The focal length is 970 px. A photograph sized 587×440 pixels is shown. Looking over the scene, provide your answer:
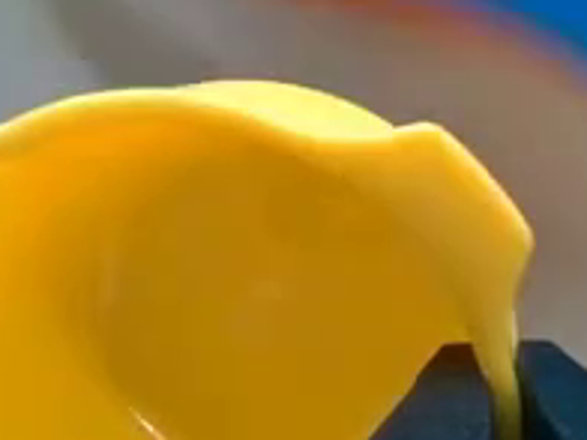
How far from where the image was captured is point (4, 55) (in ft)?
0.769

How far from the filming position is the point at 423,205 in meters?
0.097

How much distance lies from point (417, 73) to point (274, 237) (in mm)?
87

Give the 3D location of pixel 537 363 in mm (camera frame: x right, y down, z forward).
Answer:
(25, 15, 96)

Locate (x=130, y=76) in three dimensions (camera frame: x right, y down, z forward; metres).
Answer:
(-0.036, -0.032, 0.224)

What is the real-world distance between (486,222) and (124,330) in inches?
2.23

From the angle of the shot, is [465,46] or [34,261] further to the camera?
[465,46]

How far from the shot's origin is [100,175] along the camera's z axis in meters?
0.120

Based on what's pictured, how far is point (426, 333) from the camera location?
122 millimetres

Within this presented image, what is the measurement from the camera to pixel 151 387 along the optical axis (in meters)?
0.134

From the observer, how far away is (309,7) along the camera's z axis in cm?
20.8

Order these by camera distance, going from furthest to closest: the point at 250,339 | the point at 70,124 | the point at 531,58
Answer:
the point at 531,58 > the point at 250,339 > the point at 70,124

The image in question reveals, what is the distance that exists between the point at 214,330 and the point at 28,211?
0.029 metres

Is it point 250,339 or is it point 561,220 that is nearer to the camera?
point 250,339

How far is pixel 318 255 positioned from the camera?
12.5cm

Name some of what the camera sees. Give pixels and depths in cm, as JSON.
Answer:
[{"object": "yellow measuring cup", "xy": [154, 351], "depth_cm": 13.3}]

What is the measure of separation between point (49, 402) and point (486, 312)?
0.059m

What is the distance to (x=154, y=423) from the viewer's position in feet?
0.444
